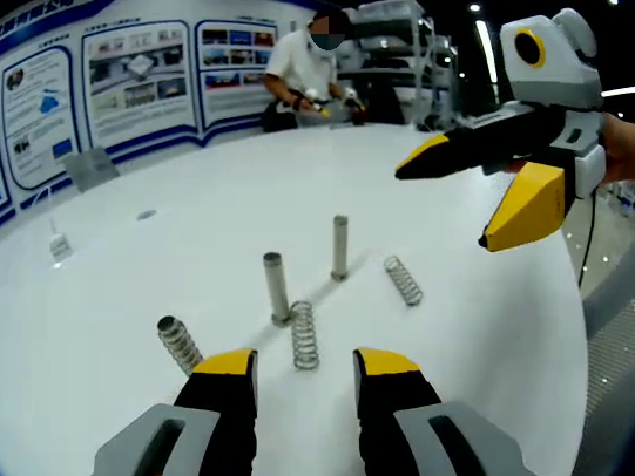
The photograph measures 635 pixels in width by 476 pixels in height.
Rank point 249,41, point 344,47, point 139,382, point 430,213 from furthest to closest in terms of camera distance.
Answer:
point 344,47, point 249,41, point 430,213, point 139,382

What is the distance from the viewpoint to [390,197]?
0.379 meters

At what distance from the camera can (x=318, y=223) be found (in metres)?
0.311

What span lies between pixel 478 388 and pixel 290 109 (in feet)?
5.025

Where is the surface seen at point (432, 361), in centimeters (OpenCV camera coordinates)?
(7.8, 8.3, 13.9)

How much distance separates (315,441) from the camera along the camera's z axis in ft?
0.328

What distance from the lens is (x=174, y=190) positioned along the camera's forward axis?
1.535ft

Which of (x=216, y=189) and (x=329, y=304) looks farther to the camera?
(x=216, y=189)

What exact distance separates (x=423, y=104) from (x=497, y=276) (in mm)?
2273

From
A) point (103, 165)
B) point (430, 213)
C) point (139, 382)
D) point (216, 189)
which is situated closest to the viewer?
point (139, 382)

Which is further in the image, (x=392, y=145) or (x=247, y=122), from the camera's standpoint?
(x=247, y=122)

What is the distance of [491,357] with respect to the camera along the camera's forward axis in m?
0.132

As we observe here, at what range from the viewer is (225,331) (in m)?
0.167

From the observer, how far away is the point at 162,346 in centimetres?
14.8

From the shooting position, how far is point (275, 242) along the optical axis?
0.902 feet

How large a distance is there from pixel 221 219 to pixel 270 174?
0.713ft

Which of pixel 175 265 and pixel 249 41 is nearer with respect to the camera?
pixel 175 265

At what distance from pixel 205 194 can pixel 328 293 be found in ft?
1.107

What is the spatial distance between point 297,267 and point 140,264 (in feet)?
0.618

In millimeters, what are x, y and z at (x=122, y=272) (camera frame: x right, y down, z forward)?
(-225, 42, 222)

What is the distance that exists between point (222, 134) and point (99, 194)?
1808 mm

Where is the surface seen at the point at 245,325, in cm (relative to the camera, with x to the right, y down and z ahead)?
(-5.3, 6.6, 17.4)

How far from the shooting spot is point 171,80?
4.928 ft
